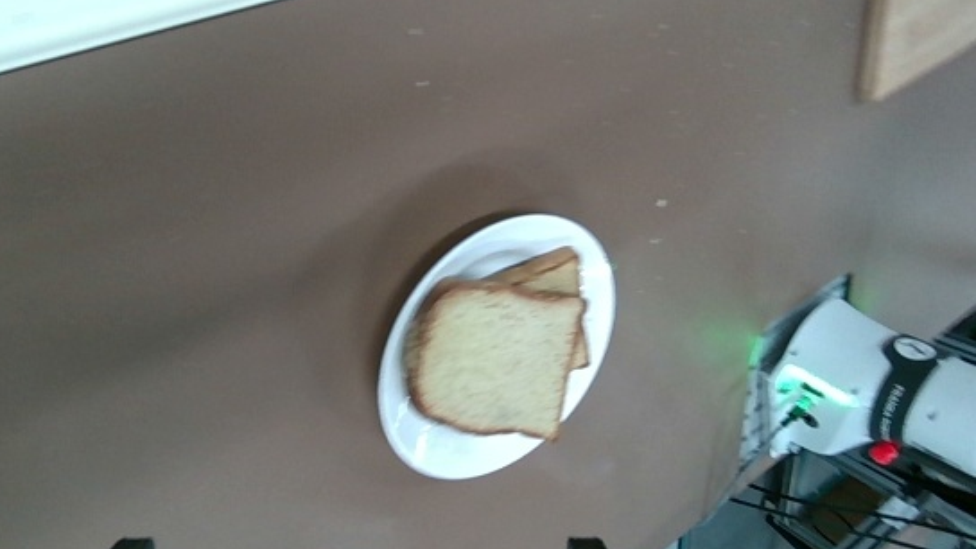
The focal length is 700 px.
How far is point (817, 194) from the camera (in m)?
0.764
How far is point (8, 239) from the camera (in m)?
0.352
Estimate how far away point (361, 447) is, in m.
0.534
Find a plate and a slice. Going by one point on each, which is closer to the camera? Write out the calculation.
Plate: at (440, 451), depth ≈ 54.8 cm
Slice: at (492, 345), depth ≈ 48.9 cm
Comparison: 48.9 < 54.8
Closer to the camera: slice
